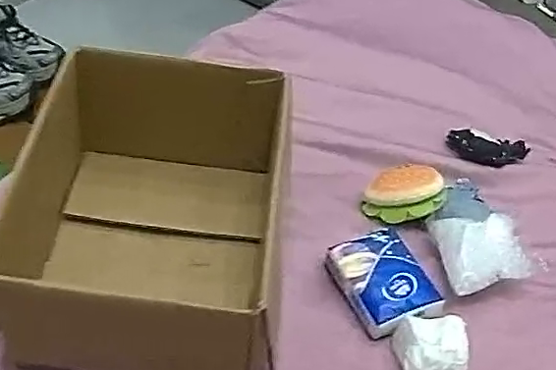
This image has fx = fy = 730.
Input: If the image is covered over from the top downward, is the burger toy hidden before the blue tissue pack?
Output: yes
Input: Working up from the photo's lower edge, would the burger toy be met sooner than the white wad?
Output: no
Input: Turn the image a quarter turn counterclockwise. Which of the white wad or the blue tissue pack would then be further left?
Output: the blue tissue pack
